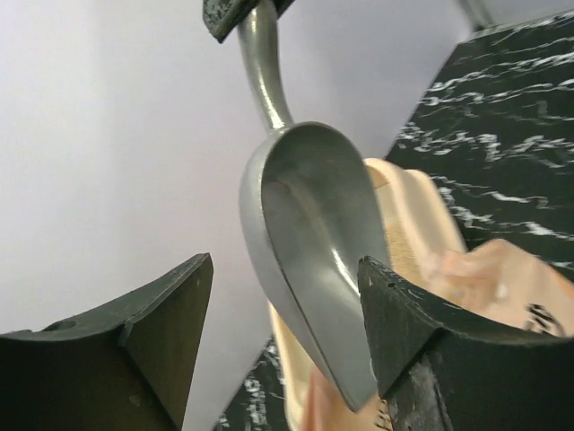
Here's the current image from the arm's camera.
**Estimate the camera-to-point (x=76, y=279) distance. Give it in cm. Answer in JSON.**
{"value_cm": 52.5}

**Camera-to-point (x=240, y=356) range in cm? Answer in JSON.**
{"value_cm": 68.6}

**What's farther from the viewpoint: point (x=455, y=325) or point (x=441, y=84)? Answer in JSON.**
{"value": "point (x=441, y=84)"}

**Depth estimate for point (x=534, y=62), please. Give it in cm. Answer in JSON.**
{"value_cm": 56.7}

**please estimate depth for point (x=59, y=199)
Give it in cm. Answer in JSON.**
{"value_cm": 49.4}

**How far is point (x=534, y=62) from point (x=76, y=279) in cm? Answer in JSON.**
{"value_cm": 80.4}

